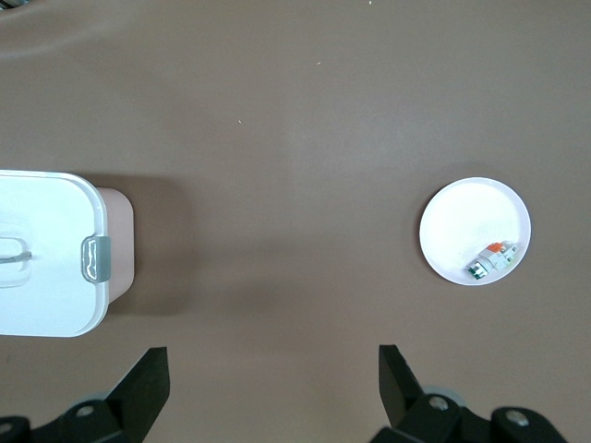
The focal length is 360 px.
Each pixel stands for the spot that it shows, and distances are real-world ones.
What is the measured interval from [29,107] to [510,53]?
843mm

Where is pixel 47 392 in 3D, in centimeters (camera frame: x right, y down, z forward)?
(-48.9, 33.3, 69.3)

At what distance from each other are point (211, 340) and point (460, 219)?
19.61 inches

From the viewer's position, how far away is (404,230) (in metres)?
0.626

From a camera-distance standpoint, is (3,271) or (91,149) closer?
(3,271)

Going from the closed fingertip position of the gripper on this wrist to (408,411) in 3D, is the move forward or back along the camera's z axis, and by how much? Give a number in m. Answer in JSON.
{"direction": "back", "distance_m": 0.058}

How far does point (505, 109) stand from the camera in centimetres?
59.7

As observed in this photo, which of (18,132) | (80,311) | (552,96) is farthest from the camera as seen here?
(18,132)

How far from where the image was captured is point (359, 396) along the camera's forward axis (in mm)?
659

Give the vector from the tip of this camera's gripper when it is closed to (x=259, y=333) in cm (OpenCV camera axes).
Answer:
(-5.8, 14.4, 49.4)

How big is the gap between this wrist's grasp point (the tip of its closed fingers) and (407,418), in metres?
0.077

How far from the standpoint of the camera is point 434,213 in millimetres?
613

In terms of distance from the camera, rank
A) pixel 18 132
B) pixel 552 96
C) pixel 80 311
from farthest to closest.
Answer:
1. pixel 18 132
2. pixel 552 96
3. pixel 80 311

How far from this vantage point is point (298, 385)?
664 mm

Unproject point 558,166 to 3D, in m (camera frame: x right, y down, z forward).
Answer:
(0.443, -0.096, 0.601)

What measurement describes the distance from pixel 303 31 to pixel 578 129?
0.491 meters

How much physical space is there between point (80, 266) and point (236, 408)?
39.0 centimetres

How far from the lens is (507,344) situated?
2.083 feet

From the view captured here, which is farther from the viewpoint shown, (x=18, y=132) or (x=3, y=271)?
(x=18, y=132)

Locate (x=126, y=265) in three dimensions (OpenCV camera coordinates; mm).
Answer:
(-294, 73, 612)

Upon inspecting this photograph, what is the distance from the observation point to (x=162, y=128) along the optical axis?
0.631m

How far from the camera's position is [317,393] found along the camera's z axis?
2.176 feet

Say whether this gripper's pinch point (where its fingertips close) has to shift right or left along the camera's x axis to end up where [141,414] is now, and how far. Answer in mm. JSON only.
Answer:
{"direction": "left", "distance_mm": 43}

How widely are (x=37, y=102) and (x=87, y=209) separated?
304 millimetres

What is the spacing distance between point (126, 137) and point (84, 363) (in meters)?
0.440

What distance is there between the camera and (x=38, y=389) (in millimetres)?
693
